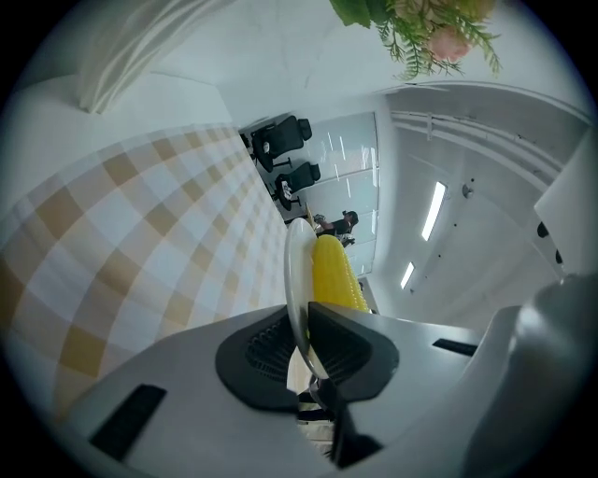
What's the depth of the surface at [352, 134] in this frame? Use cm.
212.9 centimetres, roughly.
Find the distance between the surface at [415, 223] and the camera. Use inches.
119.9 inches or so.
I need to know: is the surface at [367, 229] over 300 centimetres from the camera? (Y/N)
Y
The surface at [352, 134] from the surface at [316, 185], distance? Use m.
About 1.167 metres, straight-line.
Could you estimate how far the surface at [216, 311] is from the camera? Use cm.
The surface at [216, 311] sits about 15.9 centimetres away.
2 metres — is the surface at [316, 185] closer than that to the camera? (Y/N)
N
